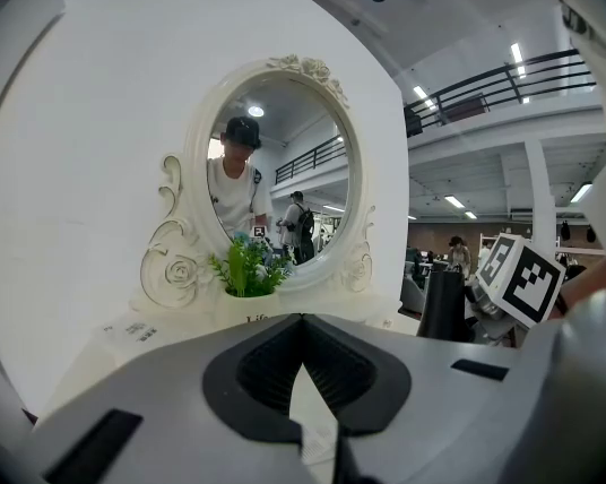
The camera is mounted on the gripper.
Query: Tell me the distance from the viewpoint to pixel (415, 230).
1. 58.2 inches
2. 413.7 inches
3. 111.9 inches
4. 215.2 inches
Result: 4.
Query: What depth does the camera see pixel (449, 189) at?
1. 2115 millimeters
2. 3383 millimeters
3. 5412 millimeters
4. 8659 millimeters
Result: 2.
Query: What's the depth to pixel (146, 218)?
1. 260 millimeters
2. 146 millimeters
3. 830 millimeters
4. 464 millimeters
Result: 1.
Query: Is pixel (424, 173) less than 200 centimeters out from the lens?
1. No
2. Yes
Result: 1.
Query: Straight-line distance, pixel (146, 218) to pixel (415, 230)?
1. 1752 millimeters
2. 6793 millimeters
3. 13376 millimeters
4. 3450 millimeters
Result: 2.
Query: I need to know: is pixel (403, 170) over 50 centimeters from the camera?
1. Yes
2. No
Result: 1.
